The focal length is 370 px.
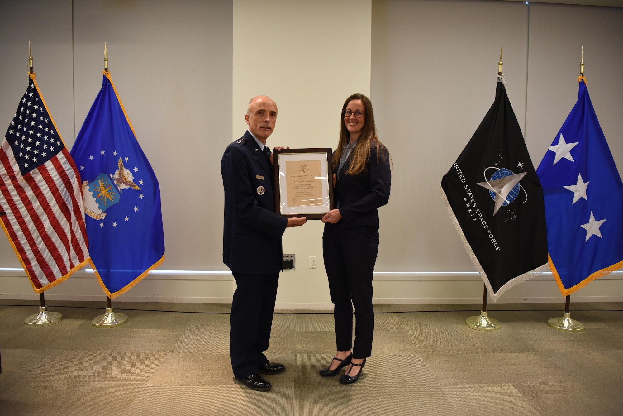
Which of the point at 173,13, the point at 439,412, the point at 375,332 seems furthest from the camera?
the point at 173,13

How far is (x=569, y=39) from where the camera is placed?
3580mm

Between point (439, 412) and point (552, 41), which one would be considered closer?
point (439, 412)

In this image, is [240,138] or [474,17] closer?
[240,138]

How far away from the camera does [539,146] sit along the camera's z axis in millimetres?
3639

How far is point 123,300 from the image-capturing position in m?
3.53

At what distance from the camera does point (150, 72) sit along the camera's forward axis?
11.4ft

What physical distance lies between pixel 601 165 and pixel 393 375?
7.80ft

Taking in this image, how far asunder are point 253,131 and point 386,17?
2.19 m

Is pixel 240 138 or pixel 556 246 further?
pixel 556 246

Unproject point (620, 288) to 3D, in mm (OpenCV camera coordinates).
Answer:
(3051, 793, 3697)

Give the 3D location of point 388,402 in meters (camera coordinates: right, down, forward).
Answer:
(0.42, 1.05, 2.01)

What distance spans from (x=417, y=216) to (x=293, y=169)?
1.91 m

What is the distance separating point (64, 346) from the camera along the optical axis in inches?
103

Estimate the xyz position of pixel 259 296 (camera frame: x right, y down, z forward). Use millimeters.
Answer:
(-291, 497, 2111)

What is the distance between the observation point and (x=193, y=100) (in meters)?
3.51

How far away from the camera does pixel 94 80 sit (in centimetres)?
349

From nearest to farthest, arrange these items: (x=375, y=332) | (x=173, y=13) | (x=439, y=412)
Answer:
(x=439, y=412) < (x=375, y=332) < (x=173, y=13)

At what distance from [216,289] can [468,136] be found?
281cm

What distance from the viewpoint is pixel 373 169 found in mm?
2076

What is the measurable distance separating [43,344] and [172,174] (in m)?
1.68

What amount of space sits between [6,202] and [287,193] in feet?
7.26

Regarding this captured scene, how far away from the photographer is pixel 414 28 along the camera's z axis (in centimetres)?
350
